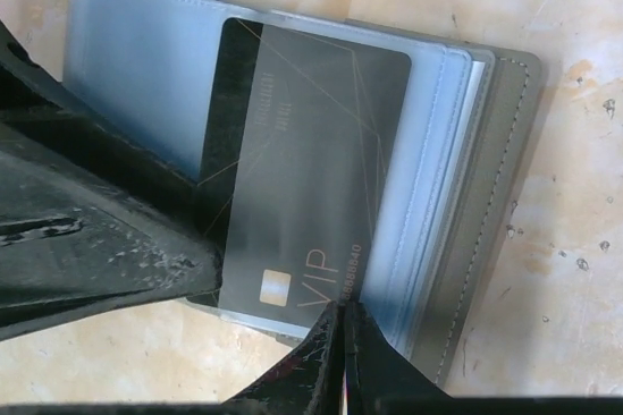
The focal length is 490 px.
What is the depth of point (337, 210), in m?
0.143
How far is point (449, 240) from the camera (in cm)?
14.0
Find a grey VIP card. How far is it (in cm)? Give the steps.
Position in the image: (329, 84)
Opposite edges: (261, 316), (319, 36)
Apparent size = sqrt((319 - 261)**2 + (316 - 36)**2) = 286 px
Actual size ~ 8.5 cm
Depth = focal length * actual size / apparent size = 490 * 8.5 / 286 = 14.6 cm
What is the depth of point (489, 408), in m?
0.034
